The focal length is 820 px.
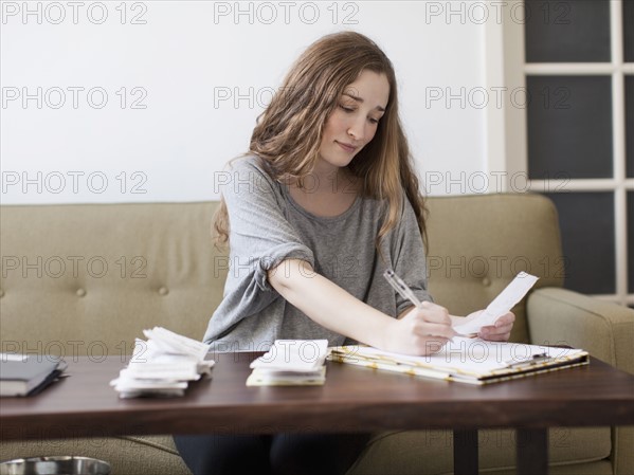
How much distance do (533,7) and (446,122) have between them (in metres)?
0.53

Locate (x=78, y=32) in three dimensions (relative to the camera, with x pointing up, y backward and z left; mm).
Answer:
(610, -2442, 707)

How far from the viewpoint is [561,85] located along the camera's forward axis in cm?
273

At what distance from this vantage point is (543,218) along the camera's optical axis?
2.29 metres

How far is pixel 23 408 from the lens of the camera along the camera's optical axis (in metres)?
1.05

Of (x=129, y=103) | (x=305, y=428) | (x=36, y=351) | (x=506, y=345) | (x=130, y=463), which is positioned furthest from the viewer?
(x=129, y=103)

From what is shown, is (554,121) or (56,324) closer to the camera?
(56,324)

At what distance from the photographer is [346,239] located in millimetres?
1753

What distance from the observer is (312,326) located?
5.41 ft

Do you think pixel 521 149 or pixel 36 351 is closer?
pixel 36 351

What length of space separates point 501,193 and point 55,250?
48.1 inches

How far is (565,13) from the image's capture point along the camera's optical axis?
8.94 feet

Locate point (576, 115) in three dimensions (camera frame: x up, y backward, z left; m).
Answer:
(0.41, -2.74, -0.86)

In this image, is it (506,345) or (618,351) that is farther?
(618,351)

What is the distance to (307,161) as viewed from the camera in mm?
1692

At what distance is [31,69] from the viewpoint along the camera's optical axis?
2434mm

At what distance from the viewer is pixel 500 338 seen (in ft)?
4.82

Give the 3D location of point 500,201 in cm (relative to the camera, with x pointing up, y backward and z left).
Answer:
(10, -229, -51)

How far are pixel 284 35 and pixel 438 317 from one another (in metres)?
1.43

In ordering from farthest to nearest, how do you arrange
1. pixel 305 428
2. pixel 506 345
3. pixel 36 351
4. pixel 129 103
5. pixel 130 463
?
1. pixel 129 103
2. pixel 36 351
3. pixel 130 463
4. pixel 506 345
5. pixel 305 428

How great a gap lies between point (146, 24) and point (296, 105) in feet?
3.08

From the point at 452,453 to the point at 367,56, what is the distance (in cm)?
83

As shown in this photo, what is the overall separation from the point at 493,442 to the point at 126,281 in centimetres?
102
